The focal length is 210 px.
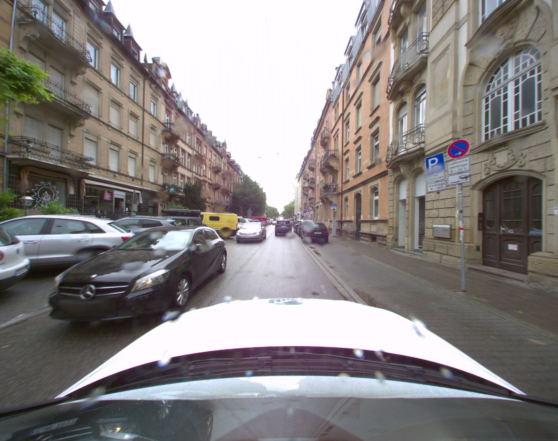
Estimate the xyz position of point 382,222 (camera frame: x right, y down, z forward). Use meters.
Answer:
(5.62, 0.21, 11.82)

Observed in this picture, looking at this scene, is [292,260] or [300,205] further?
[300,205]

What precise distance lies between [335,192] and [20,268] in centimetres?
2019

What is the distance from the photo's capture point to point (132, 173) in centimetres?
2020

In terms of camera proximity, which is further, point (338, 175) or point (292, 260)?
point (338, 175)

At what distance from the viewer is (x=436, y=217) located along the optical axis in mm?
7561

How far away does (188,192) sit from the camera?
84.3 ft

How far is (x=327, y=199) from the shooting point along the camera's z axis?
2287 centimetres

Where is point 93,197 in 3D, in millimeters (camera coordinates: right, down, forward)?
(-19654, -2187, 21607)

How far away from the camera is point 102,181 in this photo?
1655cm

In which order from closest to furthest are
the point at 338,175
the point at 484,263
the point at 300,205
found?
the point at 484,263 → the point at 338,175 → the point at 300,205

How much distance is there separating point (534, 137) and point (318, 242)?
431 inches

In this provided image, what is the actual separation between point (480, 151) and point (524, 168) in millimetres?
1288

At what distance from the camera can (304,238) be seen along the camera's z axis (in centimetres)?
1516

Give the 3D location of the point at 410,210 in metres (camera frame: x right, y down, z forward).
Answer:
(5.67, -0.39, 9.30)

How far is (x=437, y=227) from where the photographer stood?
7.43 m

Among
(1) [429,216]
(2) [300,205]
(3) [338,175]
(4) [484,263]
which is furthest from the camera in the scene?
(2) [300,205]

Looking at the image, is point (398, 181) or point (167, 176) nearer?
point (398, 181)

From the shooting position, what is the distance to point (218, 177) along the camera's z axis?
46.9 metres

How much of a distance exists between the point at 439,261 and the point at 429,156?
13.2 ft

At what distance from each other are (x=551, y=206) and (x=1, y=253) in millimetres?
10486

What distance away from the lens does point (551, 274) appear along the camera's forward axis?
4.27 meters

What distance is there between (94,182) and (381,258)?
20.0 m
